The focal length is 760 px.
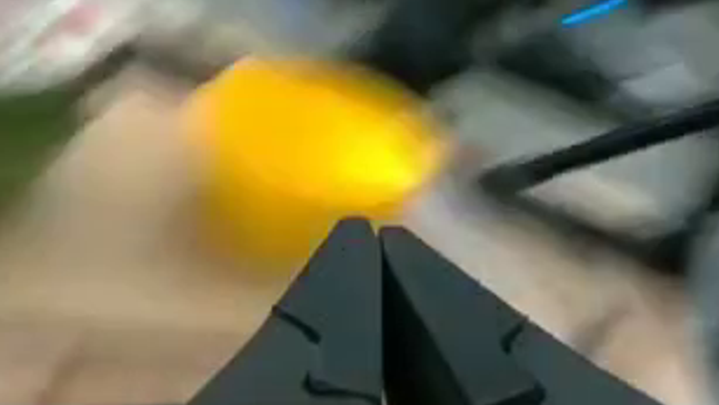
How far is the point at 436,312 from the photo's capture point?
0.08 m

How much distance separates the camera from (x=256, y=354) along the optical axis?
0.07 meters

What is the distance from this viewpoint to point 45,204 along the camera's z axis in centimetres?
44.1

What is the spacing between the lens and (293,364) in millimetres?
67

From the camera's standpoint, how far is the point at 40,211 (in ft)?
1.43

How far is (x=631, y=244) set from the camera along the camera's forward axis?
24.79 inches
